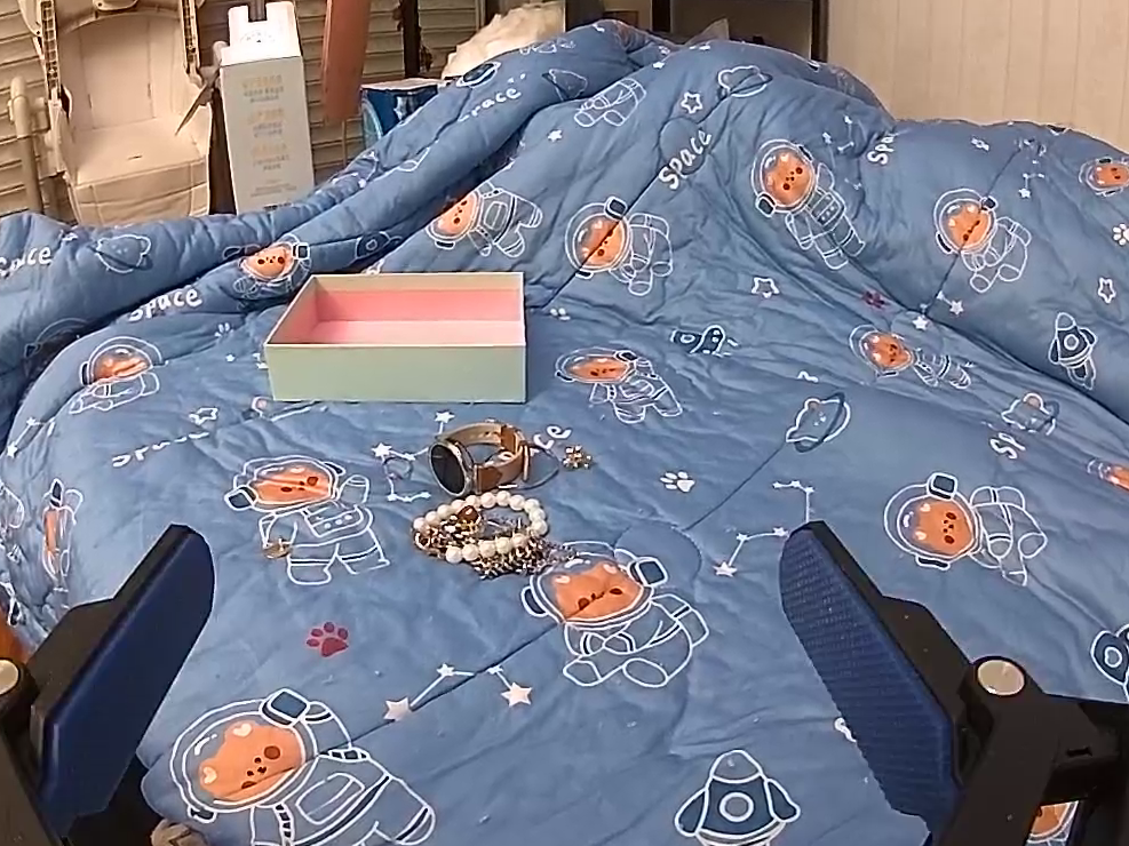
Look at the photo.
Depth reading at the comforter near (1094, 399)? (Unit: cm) about 44.1 cm
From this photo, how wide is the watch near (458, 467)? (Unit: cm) about 6.5 cm
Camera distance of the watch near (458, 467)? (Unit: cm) about 43.0 cm
